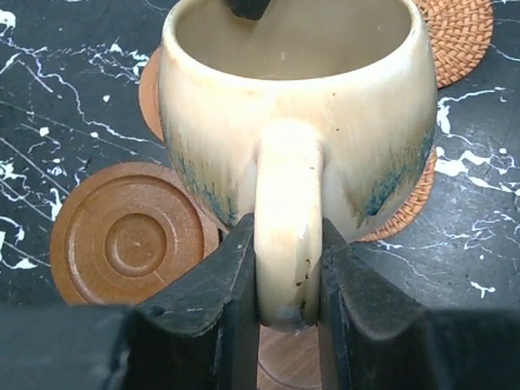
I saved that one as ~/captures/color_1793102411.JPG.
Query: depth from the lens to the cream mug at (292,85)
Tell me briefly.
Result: Close to 12.1 centimeters.
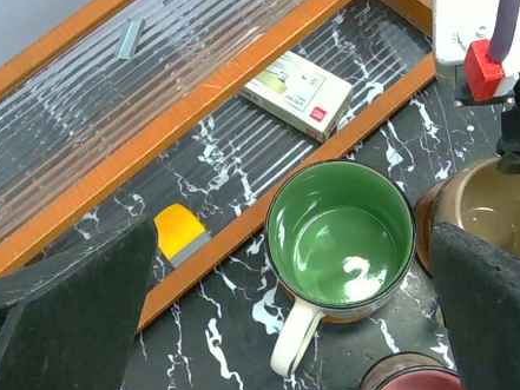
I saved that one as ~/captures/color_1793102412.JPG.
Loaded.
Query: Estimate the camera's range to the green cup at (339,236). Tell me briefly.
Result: Approximately 40.3 centimeters.
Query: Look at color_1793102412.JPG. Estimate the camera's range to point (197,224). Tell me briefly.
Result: 43.2 centimeters from the camera.
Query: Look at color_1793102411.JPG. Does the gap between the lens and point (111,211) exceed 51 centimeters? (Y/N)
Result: N.
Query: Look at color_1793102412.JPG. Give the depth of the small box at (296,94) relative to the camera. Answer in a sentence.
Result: Its depth is about 43.3 centimeters.
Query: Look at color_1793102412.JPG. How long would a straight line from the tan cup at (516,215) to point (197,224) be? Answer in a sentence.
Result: The distance is about 27.2 centimeters.
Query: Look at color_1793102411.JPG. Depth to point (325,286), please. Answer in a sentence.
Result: I'd estimate 8.9 centimeters.
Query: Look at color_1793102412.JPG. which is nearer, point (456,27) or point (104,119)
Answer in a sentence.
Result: Point (456,27) is nearer the lens.
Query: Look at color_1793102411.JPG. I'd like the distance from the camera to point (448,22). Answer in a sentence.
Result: I'd estimate 30.0 centimeters.
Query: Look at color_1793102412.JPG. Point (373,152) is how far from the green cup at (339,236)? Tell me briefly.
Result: approx 9.6 centimeters
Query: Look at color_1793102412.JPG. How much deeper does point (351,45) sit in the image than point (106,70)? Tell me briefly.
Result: Just about 14.0 centimeters.
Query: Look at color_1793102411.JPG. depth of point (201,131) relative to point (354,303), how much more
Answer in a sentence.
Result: My estimate is 5.8 centimeters.
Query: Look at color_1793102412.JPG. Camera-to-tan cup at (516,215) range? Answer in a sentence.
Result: I'd say 35.2 centimeters.
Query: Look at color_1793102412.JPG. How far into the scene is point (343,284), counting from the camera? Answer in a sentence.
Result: Its depth is about 39.0 centimeters.
